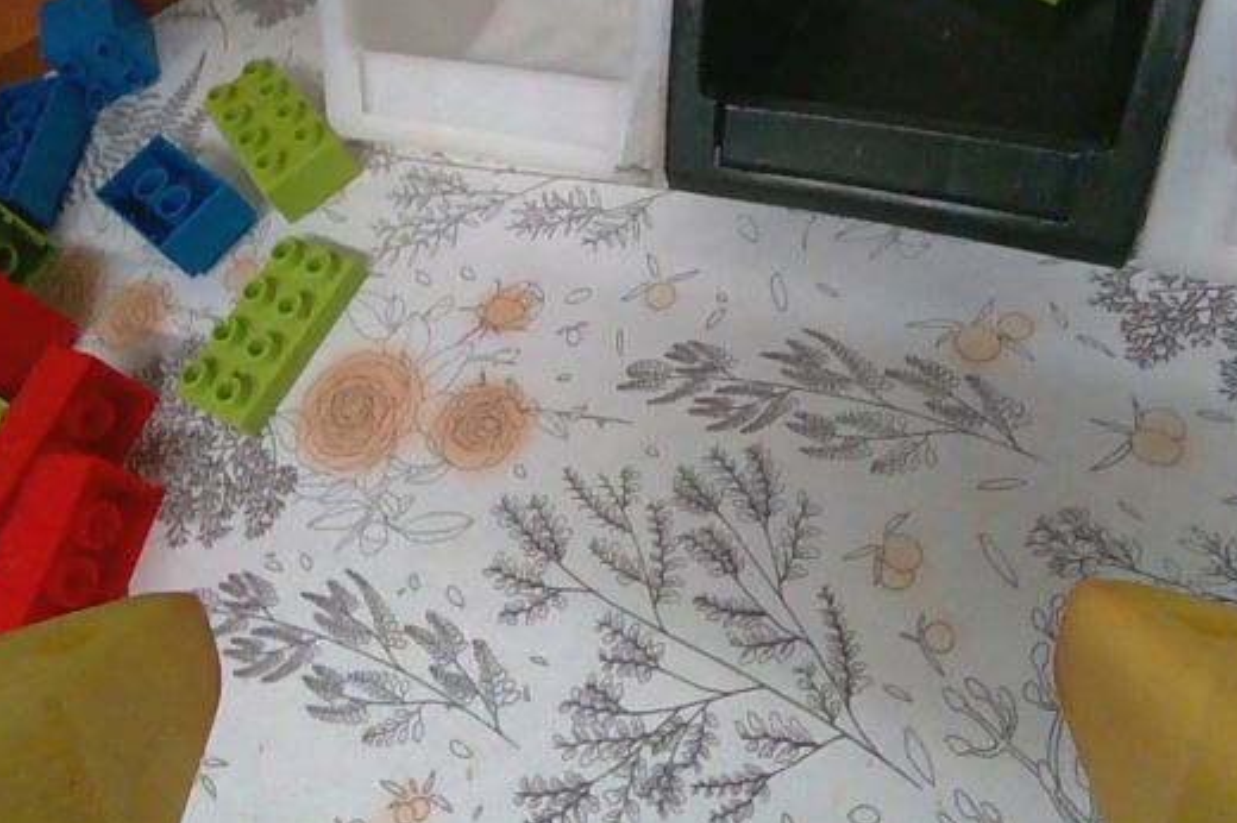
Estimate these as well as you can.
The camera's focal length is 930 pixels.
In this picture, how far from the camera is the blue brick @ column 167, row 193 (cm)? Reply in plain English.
The blue brick @ column 167, row 193 has a depth from the camera of 32.3 cm.
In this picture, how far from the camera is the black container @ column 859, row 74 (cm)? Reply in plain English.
The black container @ column 859, row 74 has a depth from the camera of 30.0 cm.
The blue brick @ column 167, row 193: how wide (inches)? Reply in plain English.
The estimated width of the blue brick @ column 167, row 193 is 1.3 in.
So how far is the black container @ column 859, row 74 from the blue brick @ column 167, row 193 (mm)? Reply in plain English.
The real-world distance between the black container @ column 859, row 74 and the blue brick @ column 167, row 193 is approximately 239 mm.
